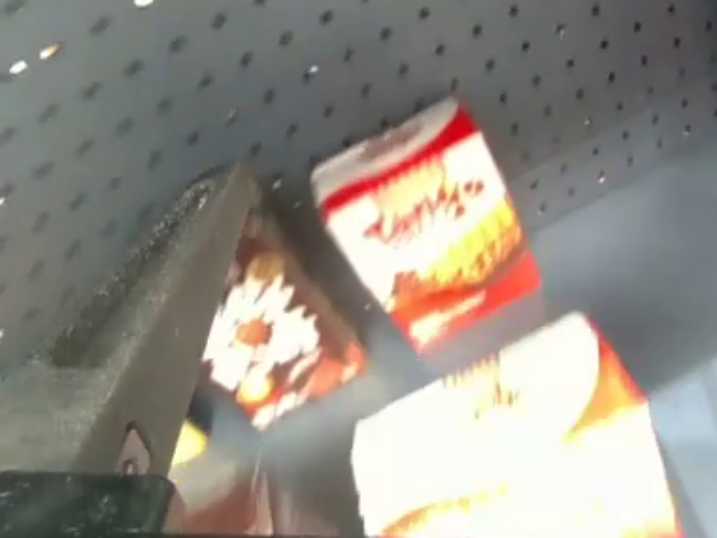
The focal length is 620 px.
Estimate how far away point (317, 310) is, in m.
0.380
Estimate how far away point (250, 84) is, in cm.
33.4
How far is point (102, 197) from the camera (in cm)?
34.3
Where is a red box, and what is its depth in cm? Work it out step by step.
Position in the image: (412, 197)
Edges: (353, 265), (504, 188)
Size in pixels = √((504 − 353)² + (265 − 188)²) = 169 px
Real size ≈ 10.0 cm
Distance from the camera = focal length × real size ÷ size in pixels = 620 × 10.0 ÷ 169 = 36.7 cm
